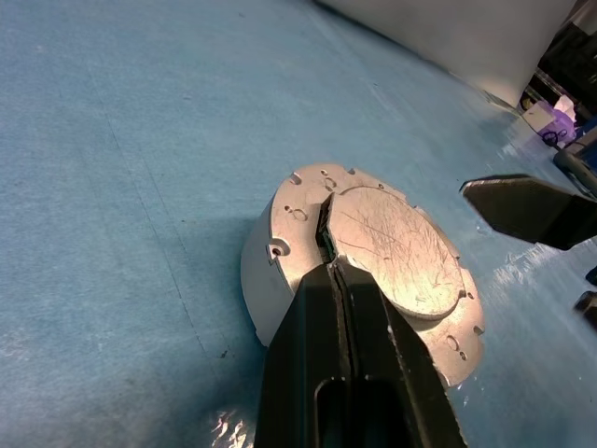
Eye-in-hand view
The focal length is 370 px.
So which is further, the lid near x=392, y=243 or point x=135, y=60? point x=135, y=60
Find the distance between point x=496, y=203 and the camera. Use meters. 0.147 meters
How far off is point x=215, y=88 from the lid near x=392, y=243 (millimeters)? 141 millimeters
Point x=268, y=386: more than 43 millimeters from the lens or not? yes
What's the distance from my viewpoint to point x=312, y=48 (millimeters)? 325 millimeters
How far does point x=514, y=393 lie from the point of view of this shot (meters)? 0.189 meters
